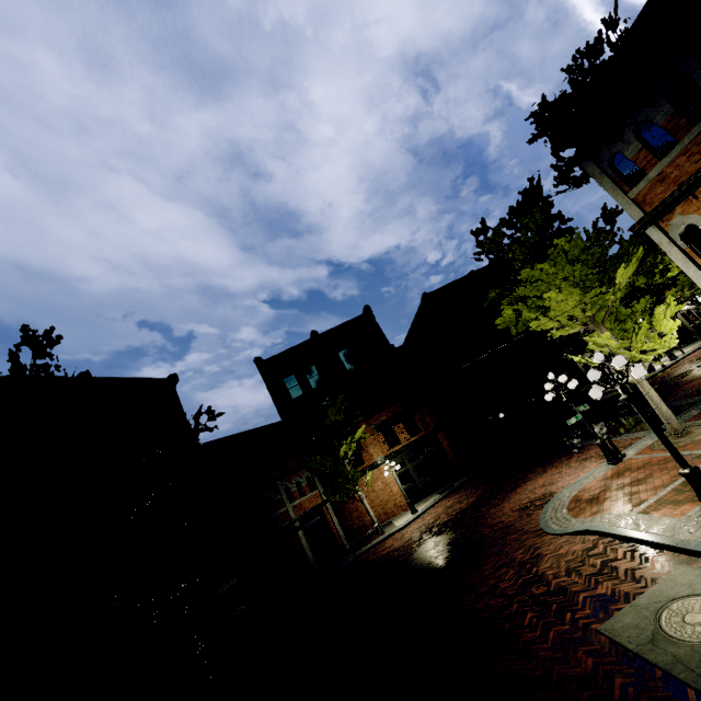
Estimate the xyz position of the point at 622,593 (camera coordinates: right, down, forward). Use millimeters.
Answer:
(4996, 4453, 6434)

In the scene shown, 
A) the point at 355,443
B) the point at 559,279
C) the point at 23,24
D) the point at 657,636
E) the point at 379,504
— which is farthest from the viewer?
the point at 23,24

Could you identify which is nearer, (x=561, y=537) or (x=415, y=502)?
(x=561, y=537)

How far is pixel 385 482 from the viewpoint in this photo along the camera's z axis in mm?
25781

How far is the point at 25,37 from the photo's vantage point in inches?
2911

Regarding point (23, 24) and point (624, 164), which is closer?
point (624, 164)

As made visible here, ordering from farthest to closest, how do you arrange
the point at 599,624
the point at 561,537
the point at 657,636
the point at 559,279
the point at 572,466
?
the point at 572,466 → the point at 559,279 → the point at 561,537 → the point at 599,624 → the point at 657,636

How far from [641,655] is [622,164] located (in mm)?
11675

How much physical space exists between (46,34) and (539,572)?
12312cm

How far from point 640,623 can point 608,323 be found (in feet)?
35.2

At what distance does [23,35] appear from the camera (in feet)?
241

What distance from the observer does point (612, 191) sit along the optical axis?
1045cm

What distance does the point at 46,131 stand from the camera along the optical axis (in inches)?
3125

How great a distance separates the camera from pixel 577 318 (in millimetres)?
13484

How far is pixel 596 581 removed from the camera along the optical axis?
714 cm

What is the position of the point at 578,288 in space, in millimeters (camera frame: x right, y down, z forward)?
(7585, -2055, 11641)

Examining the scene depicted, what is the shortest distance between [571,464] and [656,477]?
5901mm

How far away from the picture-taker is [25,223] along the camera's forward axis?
253 ft

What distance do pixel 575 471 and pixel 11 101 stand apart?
378 ft

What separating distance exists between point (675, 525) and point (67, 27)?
414 ft

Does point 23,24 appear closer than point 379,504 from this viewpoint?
No

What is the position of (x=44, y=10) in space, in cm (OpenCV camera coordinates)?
(-6573, -7302, 7525)

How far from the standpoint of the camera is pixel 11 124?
7412cm
